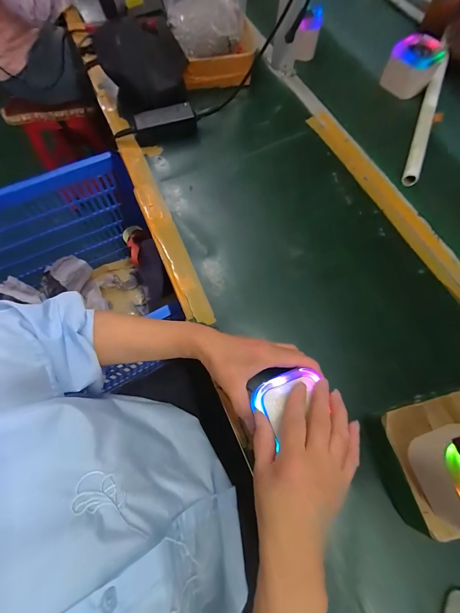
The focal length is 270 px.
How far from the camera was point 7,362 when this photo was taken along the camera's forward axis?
260 mm

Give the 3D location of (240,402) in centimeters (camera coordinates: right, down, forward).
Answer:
(1.3, 11.3, 31.5)

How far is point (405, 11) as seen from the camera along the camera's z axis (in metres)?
0.764

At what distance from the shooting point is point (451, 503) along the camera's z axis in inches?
10.33

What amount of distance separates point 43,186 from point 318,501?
83.1 centimetres

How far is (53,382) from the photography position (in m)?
0.292

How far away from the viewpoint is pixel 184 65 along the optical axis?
0.553 meters

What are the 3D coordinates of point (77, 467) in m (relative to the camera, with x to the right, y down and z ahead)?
(-0.122, 0.130, 0.216)

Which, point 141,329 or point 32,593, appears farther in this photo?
point 141,329

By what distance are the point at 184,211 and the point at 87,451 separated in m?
0.383

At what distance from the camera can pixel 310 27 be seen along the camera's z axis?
589 mm

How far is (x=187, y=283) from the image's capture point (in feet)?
1.401

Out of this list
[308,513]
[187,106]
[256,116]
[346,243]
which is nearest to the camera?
[308,513]

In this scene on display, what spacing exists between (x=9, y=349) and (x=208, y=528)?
316 millimetres

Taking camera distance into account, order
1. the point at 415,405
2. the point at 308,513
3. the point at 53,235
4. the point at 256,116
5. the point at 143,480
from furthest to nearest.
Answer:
the point at 53,235 → the point at 256,116 → the point at 415,405 → the point at 143,480 → the point at 308,513

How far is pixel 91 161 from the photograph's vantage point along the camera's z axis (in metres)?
0.678

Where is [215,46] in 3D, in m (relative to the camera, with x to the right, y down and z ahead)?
(-0.030, -0.557, 0.575)

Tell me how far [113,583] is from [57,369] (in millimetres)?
204

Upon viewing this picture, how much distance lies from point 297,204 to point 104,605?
0.530 meters

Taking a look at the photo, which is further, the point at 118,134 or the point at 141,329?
the point at 118,134

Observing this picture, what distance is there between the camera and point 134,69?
0.562 meters

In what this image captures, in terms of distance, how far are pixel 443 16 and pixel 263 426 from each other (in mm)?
1067
